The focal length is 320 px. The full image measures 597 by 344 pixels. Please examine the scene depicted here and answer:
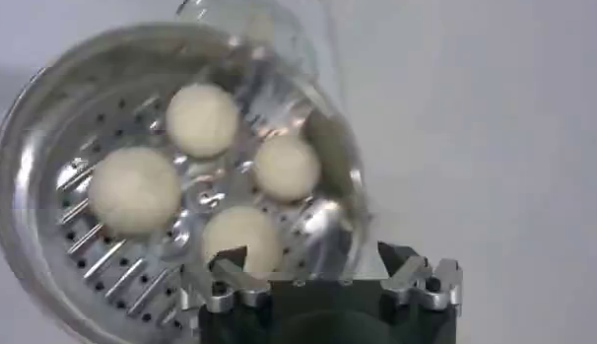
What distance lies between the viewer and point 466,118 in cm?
43.1

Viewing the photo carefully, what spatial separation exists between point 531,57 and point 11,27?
68.1 cm

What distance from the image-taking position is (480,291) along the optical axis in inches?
15.50

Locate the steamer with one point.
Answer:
[22, 146]

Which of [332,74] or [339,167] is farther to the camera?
[332,74]

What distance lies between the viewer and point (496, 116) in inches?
15.53

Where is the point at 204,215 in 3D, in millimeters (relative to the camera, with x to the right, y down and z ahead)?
(-92, 42, 314)

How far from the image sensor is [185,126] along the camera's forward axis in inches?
11.93

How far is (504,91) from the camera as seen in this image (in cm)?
38.7

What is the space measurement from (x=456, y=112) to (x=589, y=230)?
0.21 metres

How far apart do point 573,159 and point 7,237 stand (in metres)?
0.47

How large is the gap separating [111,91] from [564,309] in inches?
19.79

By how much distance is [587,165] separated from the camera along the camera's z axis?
308mm

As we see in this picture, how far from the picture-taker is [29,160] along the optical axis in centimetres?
24.5

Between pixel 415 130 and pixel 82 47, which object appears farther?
pixel 415 130

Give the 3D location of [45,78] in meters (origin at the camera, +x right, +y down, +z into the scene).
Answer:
(-0.186, -0.069, 0.235)

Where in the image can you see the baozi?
[134, 189]

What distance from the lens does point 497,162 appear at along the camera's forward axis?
0.39 metres

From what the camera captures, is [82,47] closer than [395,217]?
Yes
